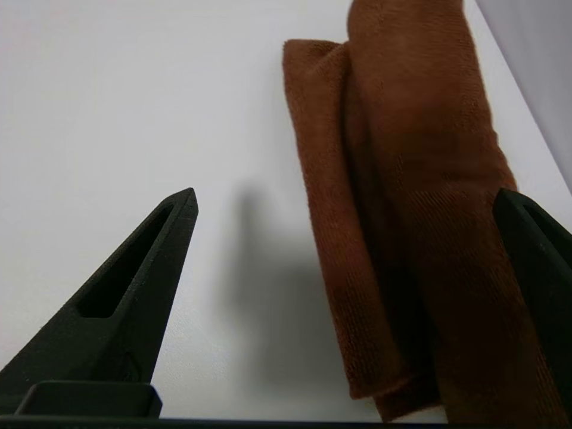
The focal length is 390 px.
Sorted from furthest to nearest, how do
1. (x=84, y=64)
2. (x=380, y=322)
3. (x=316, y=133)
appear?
(x=84, y=64) → (x=316, y=133) → (x=380, y=322)

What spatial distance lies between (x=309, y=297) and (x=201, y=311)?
0.169ft

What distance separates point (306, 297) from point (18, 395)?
0.14 metres

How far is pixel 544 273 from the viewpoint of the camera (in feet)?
0.30

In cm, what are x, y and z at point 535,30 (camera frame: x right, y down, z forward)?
(16.7, -12.3, 24.8)

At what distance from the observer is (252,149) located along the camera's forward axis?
0.694 feet

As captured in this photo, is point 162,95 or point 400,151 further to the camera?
point 162,95

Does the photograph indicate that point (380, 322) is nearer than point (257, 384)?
Yes

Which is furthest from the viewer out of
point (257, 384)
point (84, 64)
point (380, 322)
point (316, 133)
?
point (84, 64)

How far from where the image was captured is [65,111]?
0.20 m

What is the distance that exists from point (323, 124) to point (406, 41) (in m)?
0.04

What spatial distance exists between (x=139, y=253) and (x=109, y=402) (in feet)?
0.15

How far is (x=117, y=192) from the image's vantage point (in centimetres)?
19.4

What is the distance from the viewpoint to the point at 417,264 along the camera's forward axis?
0.12m

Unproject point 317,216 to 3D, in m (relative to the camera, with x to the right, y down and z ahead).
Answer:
(0.011, 0.001, 0.132)

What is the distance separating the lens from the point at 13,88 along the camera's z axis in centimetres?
20.4

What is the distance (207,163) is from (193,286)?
6.4cm

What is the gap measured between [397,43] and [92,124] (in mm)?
154

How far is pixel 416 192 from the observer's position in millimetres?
127

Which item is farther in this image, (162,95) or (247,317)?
(162,95)

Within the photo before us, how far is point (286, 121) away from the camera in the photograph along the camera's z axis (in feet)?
0.72

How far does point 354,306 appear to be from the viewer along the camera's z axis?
4.69 inches

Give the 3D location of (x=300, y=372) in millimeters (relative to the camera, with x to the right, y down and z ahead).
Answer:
(7, 73, 177)
